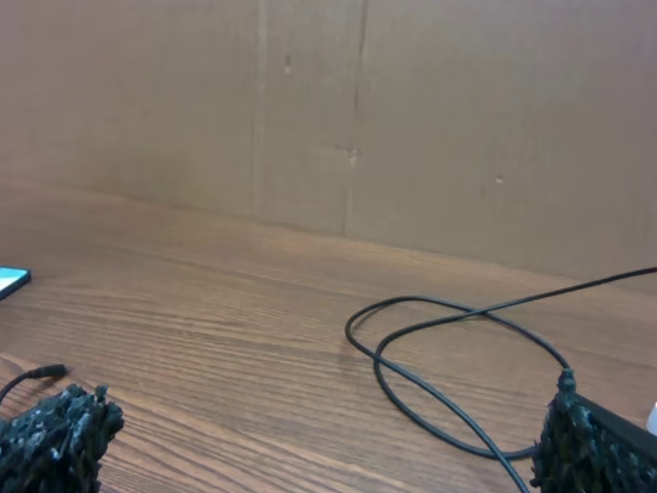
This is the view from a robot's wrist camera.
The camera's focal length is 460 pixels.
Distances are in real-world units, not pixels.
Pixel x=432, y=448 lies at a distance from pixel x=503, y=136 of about 38.9 centimeters.
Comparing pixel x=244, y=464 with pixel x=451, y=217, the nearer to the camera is pixel x=244, y=464.
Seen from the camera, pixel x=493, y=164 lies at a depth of 57.0 centimeters.
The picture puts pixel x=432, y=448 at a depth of 32.4 centimeters.
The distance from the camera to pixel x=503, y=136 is 55.5 centimeters.
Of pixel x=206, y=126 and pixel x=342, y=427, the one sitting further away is pixel x=206, y=126.
